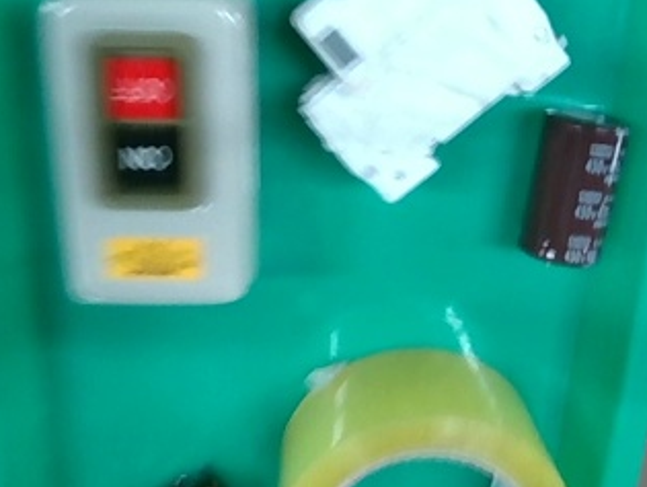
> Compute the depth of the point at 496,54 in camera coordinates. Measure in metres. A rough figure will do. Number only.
0.25
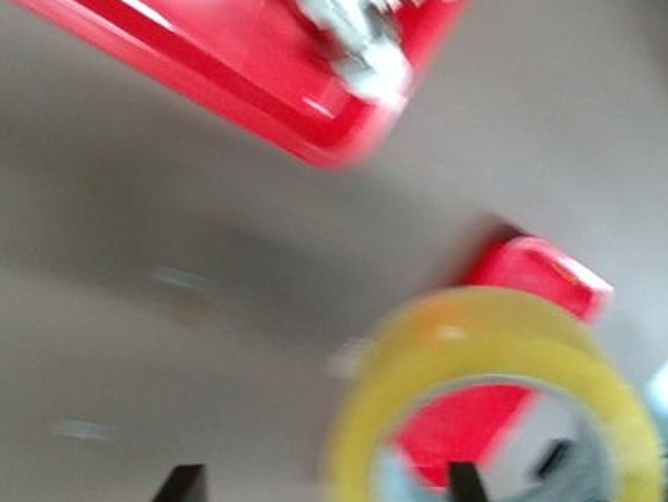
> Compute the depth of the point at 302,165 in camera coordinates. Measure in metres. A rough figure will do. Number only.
0.46
